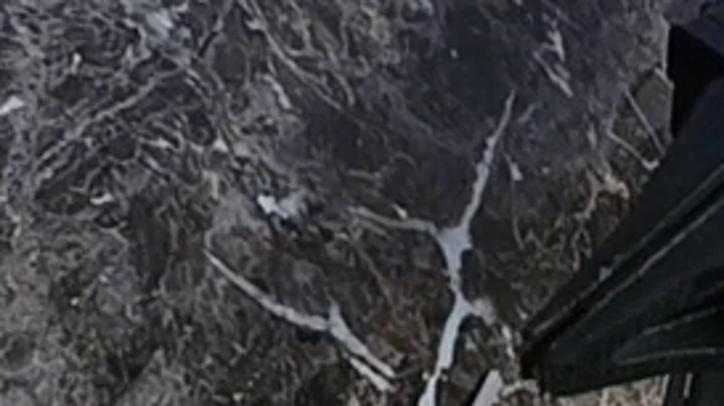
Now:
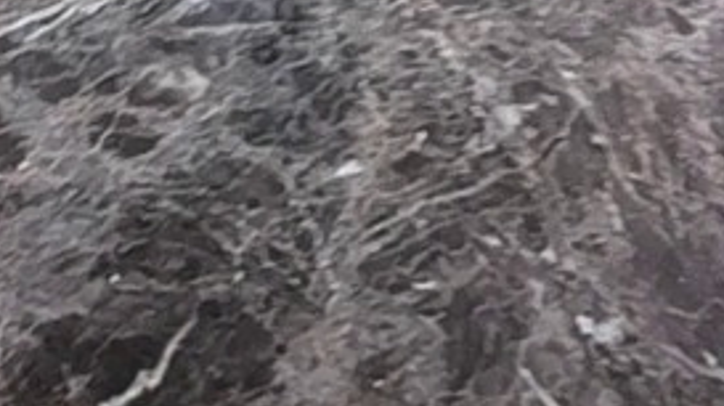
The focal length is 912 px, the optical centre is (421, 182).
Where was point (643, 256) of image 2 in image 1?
[315, 127]
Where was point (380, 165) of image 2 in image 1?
[41, 95]
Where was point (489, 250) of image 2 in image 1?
[159, 153]
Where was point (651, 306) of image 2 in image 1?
[331, 174]
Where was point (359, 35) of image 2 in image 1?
out of view
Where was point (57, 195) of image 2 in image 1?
out of view
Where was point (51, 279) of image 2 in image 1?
out of view
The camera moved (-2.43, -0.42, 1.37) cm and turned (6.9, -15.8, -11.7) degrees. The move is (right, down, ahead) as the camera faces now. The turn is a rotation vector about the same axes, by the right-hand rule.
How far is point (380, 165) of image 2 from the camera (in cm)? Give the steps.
Same point in image 1: (41, 95)
Lens distortion: too large to triangulate
Depth ≈ 27.3 cm
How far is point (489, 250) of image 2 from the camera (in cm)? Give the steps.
Same point in image 1: (159, 153)
Lens distortion: too large to triangulate
Depth ≈ 27.7 cm
